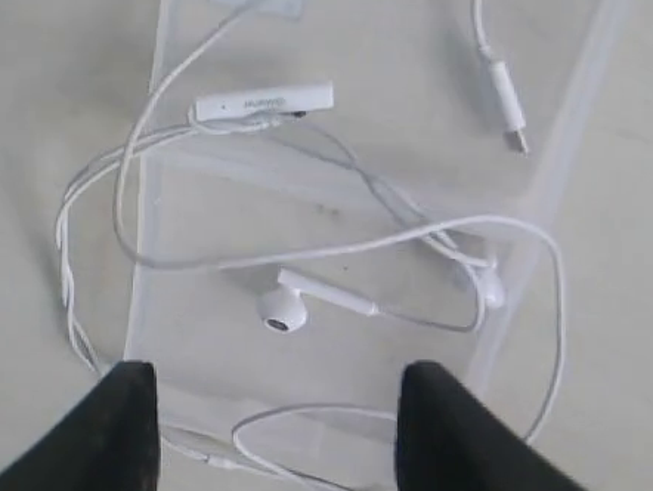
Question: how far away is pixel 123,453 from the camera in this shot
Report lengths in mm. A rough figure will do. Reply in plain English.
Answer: Maybe 95mm.

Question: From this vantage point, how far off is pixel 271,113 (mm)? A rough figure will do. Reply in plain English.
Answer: Around 206mm.

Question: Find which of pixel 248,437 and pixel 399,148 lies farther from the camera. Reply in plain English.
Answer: Looks like pixel 248,437.

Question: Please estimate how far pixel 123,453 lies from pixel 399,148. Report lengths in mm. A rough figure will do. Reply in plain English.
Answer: Just about 133mm.

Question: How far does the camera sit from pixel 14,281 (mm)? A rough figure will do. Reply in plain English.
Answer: I'd say 246mm.

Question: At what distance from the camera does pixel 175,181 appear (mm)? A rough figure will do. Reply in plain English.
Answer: The depth is 220mm.

